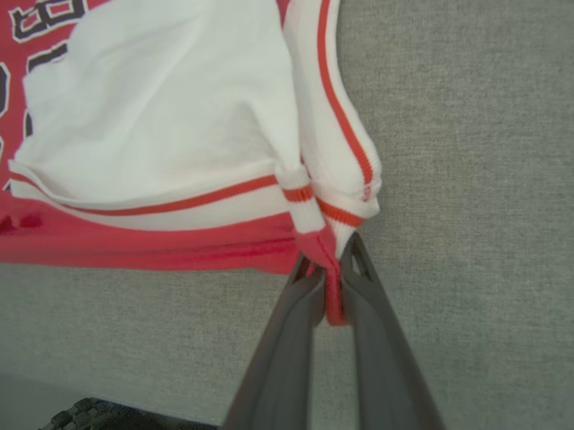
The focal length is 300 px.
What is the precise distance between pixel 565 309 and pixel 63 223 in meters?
0.229

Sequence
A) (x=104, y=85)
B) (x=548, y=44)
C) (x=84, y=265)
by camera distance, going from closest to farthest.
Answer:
(x=548, y=44) → (x=104, y=85) → (x=84, y=265)

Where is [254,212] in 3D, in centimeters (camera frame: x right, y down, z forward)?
(-1.3, -0.1, 12.3)

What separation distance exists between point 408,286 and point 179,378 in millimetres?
130

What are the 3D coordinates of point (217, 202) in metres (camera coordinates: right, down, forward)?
(-0.028, -0.005, 0.124)

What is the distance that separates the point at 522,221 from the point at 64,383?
0.268 metres

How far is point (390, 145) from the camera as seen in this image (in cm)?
12.0

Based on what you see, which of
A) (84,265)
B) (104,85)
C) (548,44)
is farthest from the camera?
(84,265)

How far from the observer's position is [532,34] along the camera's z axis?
0.349 ft

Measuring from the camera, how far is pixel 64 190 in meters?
0.142

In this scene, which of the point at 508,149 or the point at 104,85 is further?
the point at 104,85

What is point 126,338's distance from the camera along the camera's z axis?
168mm

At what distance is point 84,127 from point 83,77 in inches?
0.98

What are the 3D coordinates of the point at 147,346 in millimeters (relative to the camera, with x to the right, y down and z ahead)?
(-74, 70, 165)

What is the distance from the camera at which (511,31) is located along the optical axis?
109 mm

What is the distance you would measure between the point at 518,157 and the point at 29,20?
26.6cm

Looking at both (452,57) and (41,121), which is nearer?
(452,57)

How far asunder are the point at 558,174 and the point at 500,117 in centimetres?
3.2

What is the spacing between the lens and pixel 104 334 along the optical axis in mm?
173

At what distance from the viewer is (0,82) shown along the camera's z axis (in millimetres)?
185

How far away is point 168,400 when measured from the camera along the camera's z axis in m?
0.168

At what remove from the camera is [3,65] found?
18.4 centimetres

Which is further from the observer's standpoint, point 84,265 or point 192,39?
point 84,265
